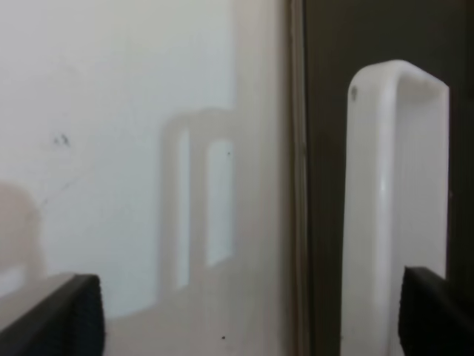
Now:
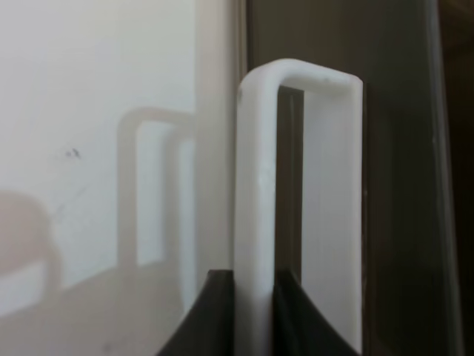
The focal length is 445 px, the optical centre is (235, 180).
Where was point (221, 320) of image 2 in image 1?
on the gripper
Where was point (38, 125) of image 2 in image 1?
[21, 109]
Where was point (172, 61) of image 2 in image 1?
[170, 45]
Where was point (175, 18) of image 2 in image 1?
out of view
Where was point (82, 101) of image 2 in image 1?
[71, 84]
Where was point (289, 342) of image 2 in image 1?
on the gripper
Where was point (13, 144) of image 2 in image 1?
out of view
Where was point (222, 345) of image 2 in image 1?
on the gripper
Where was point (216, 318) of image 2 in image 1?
on the gripper
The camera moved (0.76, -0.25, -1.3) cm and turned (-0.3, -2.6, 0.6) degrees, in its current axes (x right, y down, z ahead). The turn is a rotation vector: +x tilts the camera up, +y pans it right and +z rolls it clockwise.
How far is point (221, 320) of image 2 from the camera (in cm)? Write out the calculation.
Match in image 1: it moves with the camera, so can't triangulate
Depth by eye ≈ 9.4 cm
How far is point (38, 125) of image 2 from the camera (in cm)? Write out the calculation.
Match in image 1: (21, 109)
Lens distortion: small
Without the rotation = (21, 109) rotated by (0.3, 2.6, -0.6) degrees = (44, 110)
Shift in y = 110 − 125 = -15 px
Pixels from centre = 110 − 180 = -70 px
Depth = (focal length × move down − pixels from centre × move ahead) ÷ shift = (445 × (-0.25) − (-70) × (-1.3)) ÷ (-15) = (-111.25 − 91) ÷ (-15) = -202.25 ÷ (-15) = 13.5 cm
